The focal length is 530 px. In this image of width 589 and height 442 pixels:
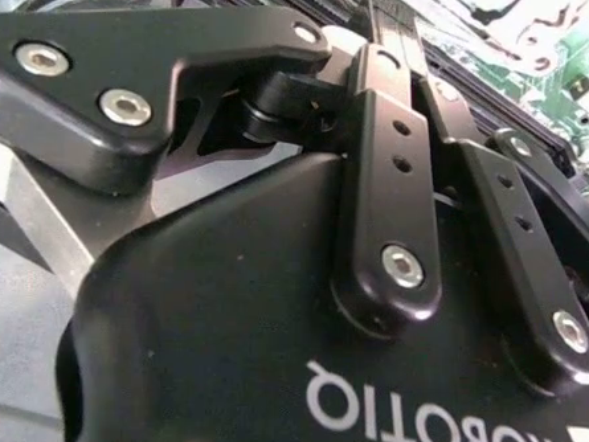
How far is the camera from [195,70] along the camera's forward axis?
9.8cm

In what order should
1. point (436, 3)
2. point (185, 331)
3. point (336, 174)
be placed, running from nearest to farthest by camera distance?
point (185, 331) < point (336, 174) < point (436, 3)

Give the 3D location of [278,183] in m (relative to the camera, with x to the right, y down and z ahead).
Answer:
(-0.003, -0.006, 0.089)

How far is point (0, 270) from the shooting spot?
118 millimetres

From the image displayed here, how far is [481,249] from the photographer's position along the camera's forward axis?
95 mm

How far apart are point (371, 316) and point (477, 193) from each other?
42 mm

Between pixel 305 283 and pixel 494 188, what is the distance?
0.157 ft

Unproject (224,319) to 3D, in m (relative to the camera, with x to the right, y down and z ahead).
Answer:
(-0.009, 0.012, 0.066)

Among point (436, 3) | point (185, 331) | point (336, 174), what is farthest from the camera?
point (436, 3)

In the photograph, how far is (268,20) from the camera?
118mm

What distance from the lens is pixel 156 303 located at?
0.064m

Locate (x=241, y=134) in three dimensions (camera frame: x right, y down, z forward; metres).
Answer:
(-0.013, -0.021, 0.127)

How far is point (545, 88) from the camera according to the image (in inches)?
6.16

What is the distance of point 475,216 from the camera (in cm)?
9.9

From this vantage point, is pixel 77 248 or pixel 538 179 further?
pixel 538 179

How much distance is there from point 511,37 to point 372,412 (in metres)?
0.118

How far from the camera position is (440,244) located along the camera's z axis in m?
0.094

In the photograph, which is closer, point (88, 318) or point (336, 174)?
point (88, 318)

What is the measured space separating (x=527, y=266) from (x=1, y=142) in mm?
87

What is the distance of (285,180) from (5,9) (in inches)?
4.45

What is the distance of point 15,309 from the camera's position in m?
0.115

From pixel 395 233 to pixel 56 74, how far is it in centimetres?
5.7
